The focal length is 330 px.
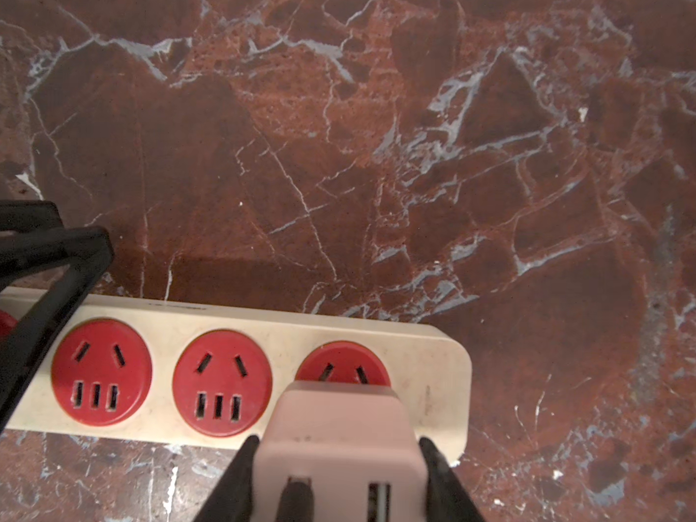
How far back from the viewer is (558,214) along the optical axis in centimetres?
16.1

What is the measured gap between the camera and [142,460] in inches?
5.81

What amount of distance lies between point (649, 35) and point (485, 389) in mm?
176

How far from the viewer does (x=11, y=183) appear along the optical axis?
0.15 metres

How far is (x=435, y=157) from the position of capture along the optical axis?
0.16 m

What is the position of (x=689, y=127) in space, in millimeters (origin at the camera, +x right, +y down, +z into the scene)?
(163, -59, 165)

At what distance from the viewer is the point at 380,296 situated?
0.509 feet

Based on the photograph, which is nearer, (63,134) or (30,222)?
(30,222)

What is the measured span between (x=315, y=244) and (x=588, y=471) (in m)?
0.16

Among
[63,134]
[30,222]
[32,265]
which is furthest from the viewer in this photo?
[63,134]

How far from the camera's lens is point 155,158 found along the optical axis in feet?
0.50

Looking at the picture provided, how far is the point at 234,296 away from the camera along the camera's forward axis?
5.97 inches

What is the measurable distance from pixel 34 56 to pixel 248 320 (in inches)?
6.24

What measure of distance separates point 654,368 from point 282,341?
0.566ft

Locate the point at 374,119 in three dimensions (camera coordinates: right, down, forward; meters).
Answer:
(0.012, -0.062, 0.158)

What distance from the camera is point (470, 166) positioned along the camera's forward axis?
15.9 cm

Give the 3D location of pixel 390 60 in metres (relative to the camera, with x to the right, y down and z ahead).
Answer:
(0.020, -0.089, 0.159)

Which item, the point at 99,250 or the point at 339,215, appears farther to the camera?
the point at 339,215

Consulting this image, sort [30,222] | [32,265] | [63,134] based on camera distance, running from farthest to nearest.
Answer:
1. [63,134]
2. [30,222]
3. [32,265]

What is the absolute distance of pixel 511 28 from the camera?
16.2 centimetres

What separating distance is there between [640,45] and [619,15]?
0.02m

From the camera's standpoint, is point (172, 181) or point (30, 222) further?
point (172, 181)

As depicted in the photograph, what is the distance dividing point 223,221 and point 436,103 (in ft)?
0.37
